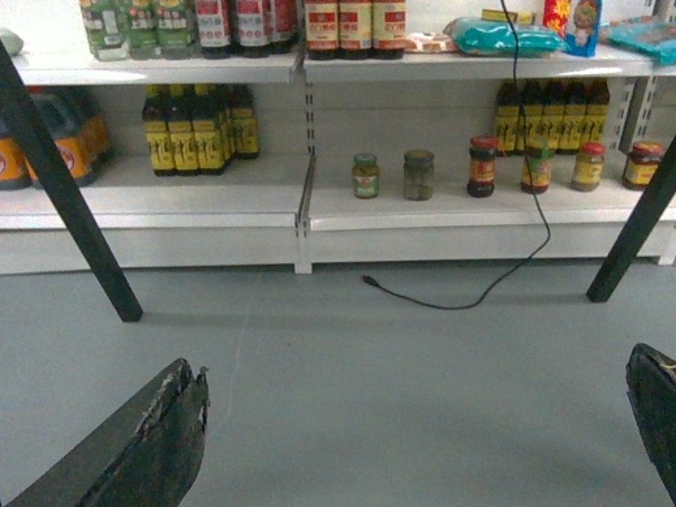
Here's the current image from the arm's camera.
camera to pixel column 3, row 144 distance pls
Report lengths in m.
approximately 1.267 m
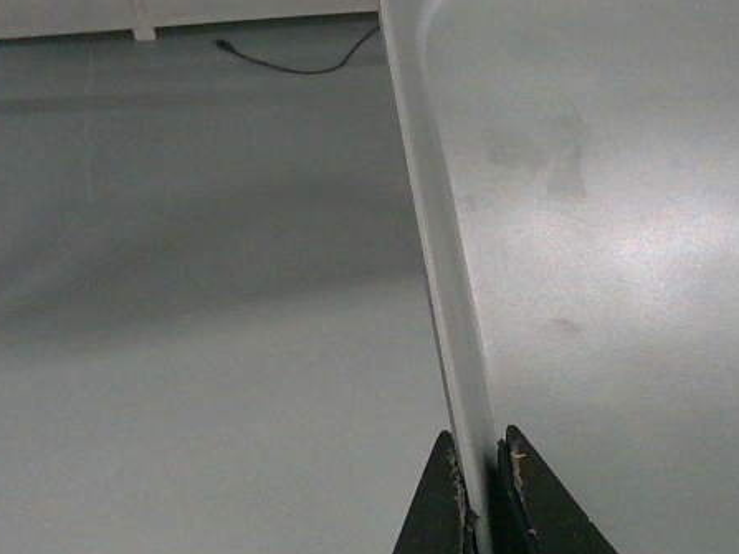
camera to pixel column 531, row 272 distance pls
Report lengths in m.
approximately 0.114 m
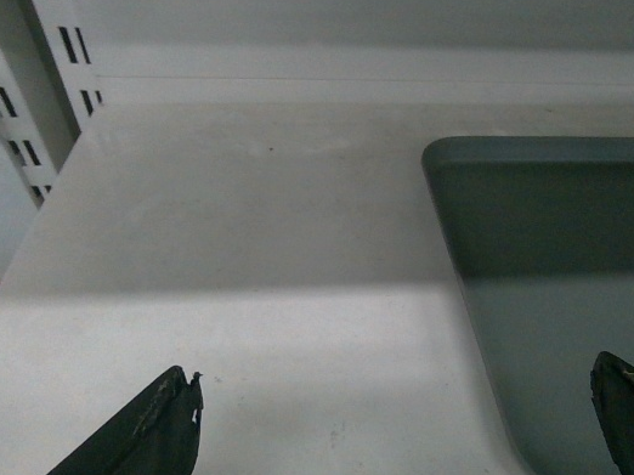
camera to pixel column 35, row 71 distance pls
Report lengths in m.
approximately 0.409 m
